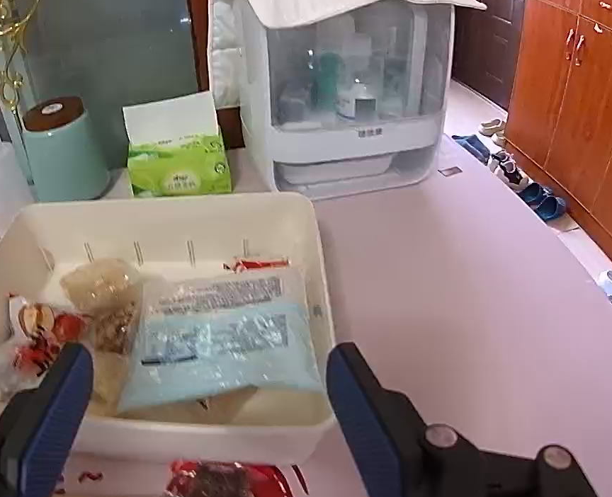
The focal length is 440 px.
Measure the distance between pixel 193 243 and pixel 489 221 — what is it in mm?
373

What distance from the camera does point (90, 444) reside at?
0.262 metres

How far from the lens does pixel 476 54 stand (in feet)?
8.804

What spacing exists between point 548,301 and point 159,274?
1.416ft

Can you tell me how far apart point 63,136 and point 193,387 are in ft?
1.213

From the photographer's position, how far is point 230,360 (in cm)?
28.2

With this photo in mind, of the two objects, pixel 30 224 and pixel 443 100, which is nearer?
pixel 30 224

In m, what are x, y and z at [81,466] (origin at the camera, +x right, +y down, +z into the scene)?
(-0.166, 0.176, 0.276)

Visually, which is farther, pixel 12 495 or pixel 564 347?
pixel 564 347

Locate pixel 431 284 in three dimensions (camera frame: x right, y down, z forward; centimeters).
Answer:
(13.5, 3.8, 44.8)

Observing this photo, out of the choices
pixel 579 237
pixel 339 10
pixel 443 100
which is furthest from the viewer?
pixel 579 237

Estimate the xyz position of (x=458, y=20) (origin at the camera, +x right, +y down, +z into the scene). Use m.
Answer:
(1.205, -1.619, 2.735)

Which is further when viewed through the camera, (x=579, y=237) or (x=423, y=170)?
(x=579, y=237)

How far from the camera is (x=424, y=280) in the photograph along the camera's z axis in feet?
1.486

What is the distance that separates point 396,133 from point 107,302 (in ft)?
1.196

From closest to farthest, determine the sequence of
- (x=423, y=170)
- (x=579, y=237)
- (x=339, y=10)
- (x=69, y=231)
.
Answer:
(x=339, y=10) < (x=69, y=231) < (x=423, y=170) < (x=579, y=237)

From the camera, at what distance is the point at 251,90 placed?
46.4 centimetres

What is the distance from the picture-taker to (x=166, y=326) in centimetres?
30.9

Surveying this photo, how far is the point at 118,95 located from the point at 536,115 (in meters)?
1.914

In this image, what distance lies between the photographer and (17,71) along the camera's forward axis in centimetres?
47.3

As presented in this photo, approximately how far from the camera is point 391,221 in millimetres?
522

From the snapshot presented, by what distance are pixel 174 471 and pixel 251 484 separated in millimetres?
59

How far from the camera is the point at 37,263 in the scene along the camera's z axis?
0.400m
